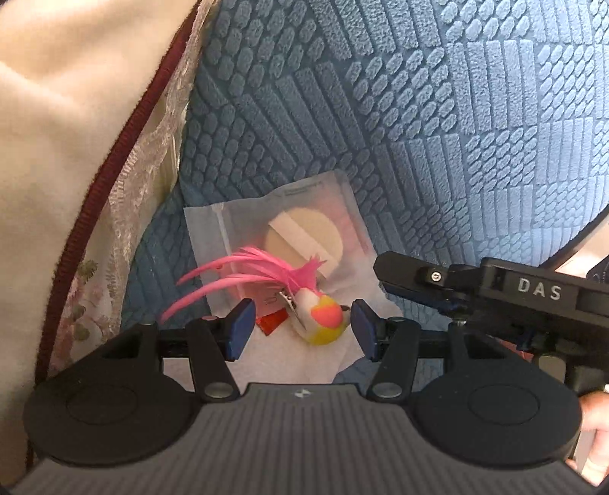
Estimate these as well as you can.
checking depth order, the spot at pixel (392, 216) or the spot at pixel (437, 184) nearer the camera?
The spot at pixel (437, 184)
Let me know whether the spot at pixel (208, 55) is farther from the camera than 5cm. (yes/no)
Yes
Which is the far one, the spot at pixel (244, 224) or the spot at pixel (390, 82)?
The spot at pixel (244, 224)
Distance from the spot at pixel (437, 184) to the spot at pixel (187, 268)? A rough figure will do.
18cm
